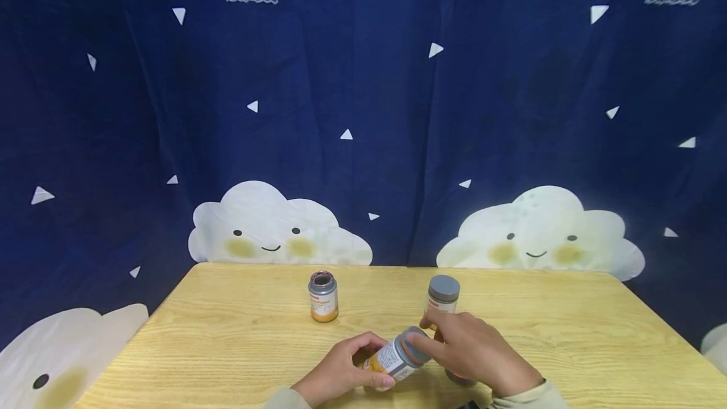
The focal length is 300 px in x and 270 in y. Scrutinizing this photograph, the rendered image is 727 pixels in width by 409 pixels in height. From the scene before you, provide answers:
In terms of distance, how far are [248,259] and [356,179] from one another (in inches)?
13.85

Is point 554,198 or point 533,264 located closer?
point 554,198

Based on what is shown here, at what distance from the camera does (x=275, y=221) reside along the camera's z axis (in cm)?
65.5

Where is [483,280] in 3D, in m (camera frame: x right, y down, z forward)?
(0.271, 0.190, 0.675)

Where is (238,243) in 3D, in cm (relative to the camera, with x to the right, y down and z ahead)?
(-29.2, 10.1, 68.1)

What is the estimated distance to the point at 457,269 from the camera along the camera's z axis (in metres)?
0.706

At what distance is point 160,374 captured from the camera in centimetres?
46.5

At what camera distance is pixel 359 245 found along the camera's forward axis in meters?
0.678

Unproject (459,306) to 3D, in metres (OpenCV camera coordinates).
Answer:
(0.196, 0.232, 0.608)

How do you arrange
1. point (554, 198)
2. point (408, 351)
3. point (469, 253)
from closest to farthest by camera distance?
point (408, 351) < point (554, 198) < point (469, 253)

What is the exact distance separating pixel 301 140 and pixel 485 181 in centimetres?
37.3

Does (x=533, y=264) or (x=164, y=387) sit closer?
(x=164, y=387)

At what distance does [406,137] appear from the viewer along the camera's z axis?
540mm

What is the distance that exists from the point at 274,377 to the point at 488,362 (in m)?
0.339

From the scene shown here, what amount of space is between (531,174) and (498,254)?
21.9 centimetres

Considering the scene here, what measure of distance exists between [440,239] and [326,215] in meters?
0.261

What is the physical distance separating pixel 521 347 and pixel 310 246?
1.522 feet

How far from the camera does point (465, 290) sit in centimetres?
64.6

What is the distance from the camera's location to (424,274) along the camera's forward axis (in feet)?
2.261

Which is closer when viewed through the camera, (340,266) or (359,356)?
(359,356)

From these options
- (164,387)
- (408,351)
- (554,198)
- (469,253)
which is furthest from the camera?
(469,253)

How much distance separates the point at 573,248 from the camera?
26.57 inches

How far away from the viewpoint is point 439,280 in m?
0.519
